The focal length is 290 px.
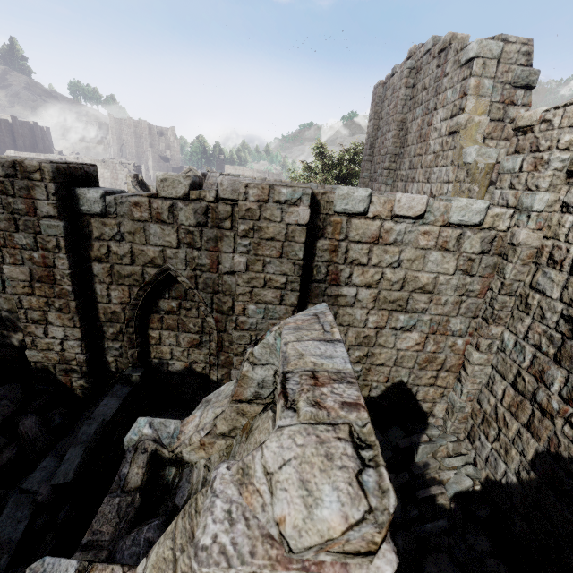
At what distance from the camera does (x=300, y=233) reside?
17.6ft

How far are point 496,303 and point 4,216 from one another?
9731 mm

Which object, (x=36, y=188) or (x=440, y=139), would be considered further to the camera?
(x=440, y=139)

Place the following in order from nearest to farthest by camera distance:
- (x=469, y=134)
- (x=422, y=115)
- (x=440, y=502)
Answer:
1. (x=440, y=502)
2. (x=469, y=134)
3. (x=422, y=115)

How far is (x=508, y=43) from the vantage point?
26.3 ft

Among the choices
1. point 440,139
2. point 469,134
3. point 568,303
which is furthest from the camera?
point 440,139

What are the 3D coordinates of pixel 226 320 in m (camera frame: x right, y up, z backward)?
(-1.36, -0.77, -6.44)

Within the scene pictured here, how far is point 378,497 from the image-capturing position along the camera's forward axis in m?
0.64

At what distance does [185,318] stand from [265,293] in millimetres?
2252

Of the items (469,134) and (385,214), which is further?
(469,134)

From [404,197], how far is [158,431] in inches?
209

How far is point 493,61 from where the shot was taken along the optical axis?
8031 mm

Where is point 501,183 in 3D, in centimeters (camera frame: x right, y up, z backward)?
(453, 217, -602)

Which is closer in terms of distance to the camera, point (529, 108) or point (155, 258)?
point (155, 258)

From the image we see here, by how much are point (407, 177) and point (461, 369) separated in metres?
8.33

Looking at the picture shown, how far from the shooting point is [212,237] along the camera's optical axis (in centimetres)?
579

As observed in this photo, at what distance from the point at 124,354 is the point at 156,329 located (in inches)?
37.6

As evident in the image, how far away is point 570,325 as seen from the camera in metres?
4.63

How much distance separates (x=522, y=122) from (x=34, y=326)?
10.9m

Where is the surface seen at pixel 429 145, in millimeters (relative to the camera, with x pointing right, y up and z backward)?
(5117, 5053, -10266)

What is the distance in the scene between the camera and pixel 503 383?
5.89 metres

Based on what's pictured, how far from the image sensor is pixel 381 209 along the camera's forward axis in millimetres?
5531

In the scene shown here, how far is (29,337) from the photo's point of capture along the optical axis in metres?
6.32
